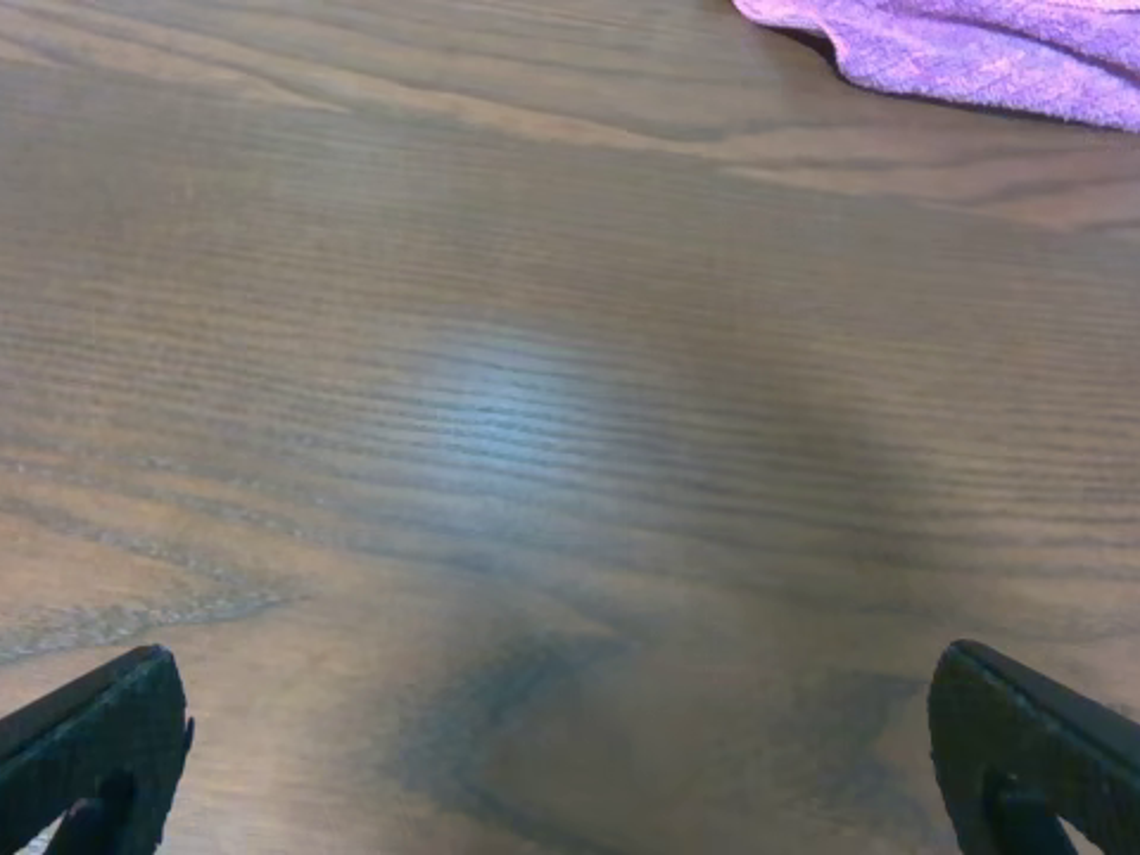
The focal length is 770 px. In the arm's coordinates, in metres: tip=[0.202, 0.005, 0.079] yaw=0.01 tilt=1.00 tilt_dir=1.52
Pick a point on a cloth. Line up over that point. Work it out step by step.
Cloth: at (1117, 62)
Spot straight below the gripper: (502, 800)
Offset right in the image ≈ 0.247 m
Offset up in the image ≈ 0.281 m
Image right, in the arm's axes = (cos(yaw), sin(yaw)) = (cos(0.01), sin(0.01)) = (1.000, 0.010)
Image up, in the arm's axes = (-sin(yaw), cos(yaw)) = (-0.010, 1.000)
Move = offset right × image right + offset up × image up = 0.247 × (1.000, 0.010) + 0.281 × (-0.010, 1.000) = (0.244, 0.283) m
Target = tip + move = (0.202, 0.005) + (0.244, 0.283) = (0.446, 0.288) m
Distance to move = √(0.244² + 0.283²) = 0.374 m
Lined up to begin with (within 0.02 m)? 0.374 ≥ 0.02, so no
